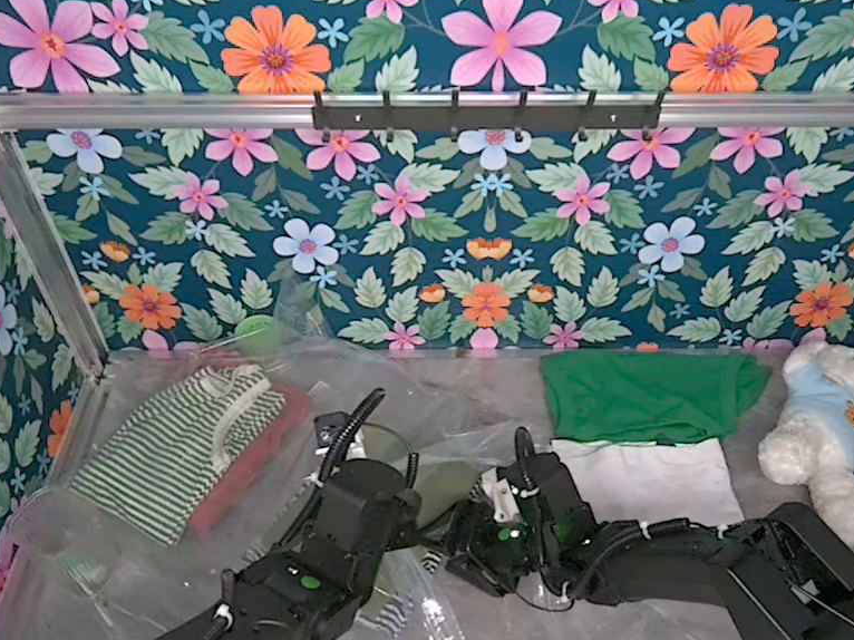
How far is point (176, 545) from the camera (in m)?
0.995
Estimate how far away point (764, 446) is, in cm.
98.0
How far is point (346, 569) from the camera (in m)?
0.659
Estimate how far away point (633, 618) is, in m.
0.957
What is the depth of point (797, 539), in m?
0.589
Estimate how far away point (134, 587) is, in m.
0.990
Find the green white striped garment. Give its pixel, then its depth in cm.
(146, 469), 104.0 cm
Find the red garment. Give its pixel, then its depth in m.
(204, 504), 1.013 m
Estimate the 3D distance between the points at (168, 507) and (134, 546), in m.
0.065
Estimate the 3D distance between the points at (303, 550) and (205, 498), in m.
0.372
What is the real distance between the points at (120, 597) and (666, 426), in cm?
73.5
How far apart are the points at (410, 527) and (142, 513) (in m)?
0.412
